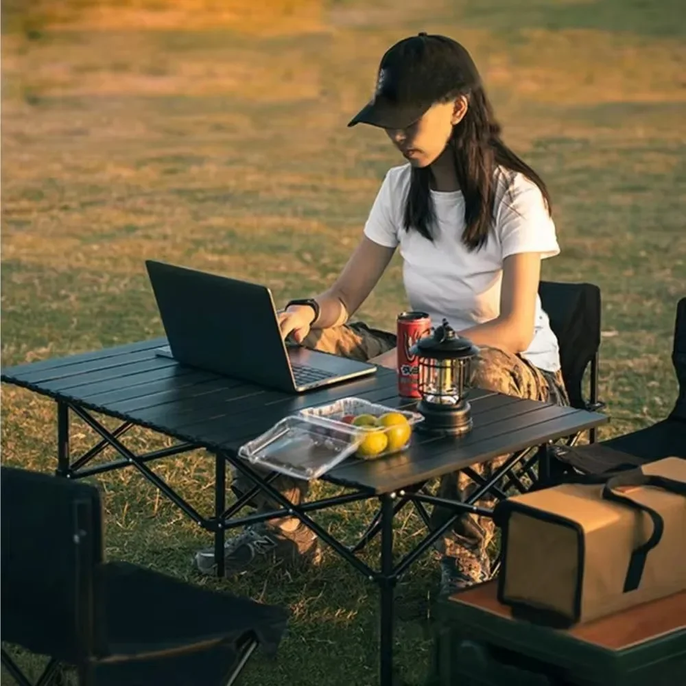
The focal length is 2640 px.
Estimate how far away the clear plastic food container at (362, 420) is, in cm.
553.2
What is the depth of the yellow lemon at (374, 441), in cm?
540.1
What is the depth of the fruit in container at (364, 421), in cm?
552.9
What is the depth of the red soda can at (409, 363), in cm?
608.0
